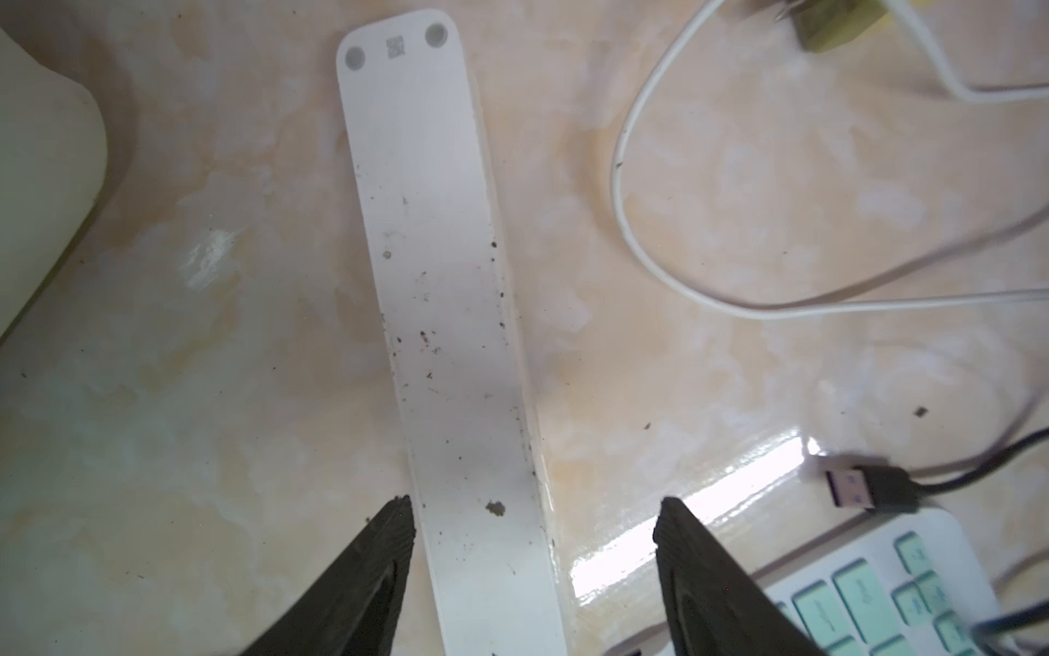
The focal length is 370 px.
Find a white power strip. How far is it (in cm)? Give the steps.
Location: (436, 256)
Opposite edges: (388, 351), (517, 328)
Apparent size = sqrt((517 - 388)**2 + (351 - 328)**2) = 131 px
Actual size ~ 4.4 cm
Depth = focal length * actual size / apparent size = 370 * 4.4 / 131 = 12.4 cm
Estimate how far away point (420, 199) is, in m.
0.120
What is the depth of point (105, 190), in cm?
14.2
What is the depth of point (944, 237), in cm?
13.9
